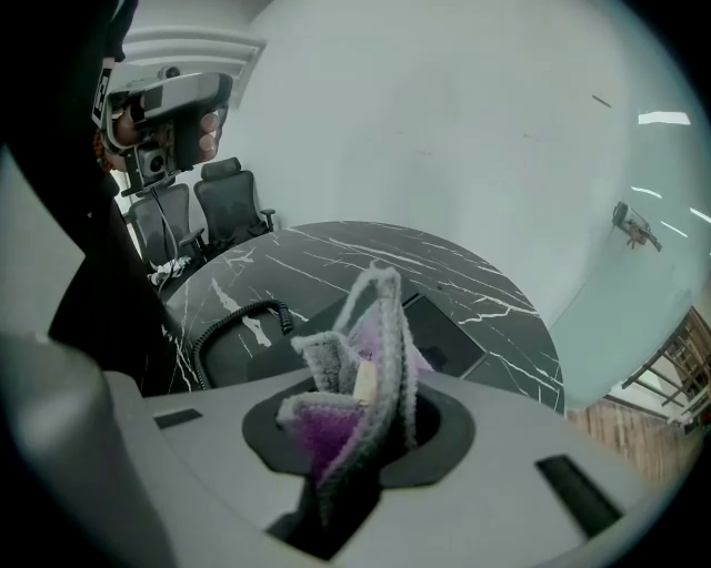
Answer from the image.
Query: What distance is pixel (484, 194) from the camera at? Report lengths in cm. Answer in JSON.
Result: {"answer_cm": 50}
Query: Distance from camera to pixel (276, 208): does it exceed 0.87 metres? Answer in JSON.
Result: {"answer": true}
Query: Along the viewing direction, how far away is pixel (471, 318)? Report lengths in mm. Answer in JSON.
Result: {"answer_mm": 255}
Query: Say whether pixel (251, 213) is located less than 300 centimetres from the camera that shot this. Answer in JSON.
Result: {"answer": true}
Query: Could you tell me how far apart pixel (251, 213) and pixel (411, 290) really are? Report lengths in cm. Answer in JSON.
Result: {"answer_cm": 168}
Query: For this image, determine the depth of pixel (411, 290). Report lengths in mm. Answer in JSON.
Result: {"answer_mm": 149}
